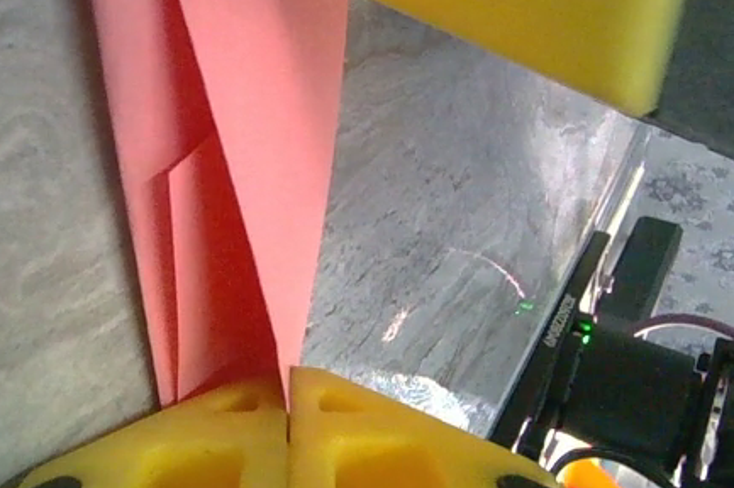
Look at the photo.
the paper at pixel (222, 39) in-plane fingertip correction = left by 7 mm and up by 53 mm
